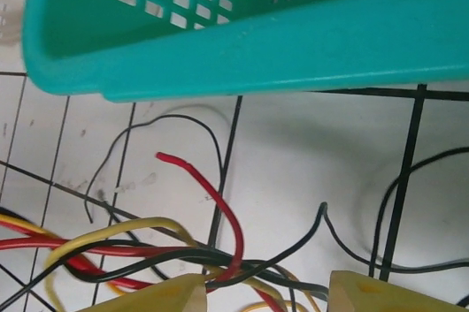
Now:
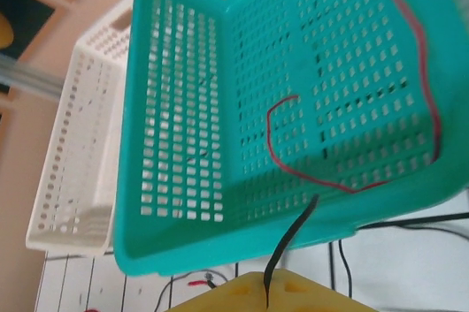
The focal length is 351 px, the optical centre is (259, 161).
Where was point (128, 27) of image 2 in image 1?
out of view
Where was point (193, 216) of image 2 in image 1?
[181, 22]
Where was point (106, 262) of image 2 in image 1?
hidden
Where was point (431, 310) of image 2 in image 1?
out of view
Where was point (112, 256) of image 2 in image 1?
hidden
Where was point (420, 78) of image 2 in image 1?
out of view
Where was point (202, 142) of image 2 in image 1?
out of view
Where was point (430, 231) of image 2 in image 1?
out of view
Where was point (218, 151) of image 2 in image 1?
out of view
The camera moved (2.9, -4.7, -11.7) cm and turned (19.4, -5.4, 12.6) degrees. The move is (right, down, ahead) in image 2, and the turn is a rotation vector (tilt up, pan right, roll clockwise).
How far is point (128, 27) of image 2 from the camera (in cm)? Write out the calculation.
Match in image 1: out of view, so can't triangulate
Depth: about 51.9 cm
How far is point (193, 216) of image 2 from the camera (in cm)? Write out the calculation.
Match in image 1: (181, 22)
Lens distortion: small
Corrected for the turn = (181, 22) rotated by (-19.4, 5.4, -12.6) degrees = (205, 163)
Parallax in y = 163 - 216 = -53 px
Pixels from centre = 163 - 161 = 2 px
Depth = (focal length * move down - pixels from centre * move ahead) / parallax = (351 * (-4.7) - 2 * (-11.7)) / (-53) = (-1649.7 - (-23.4)) / (-53) = -1626.3 / (-53) = 30.7 cm
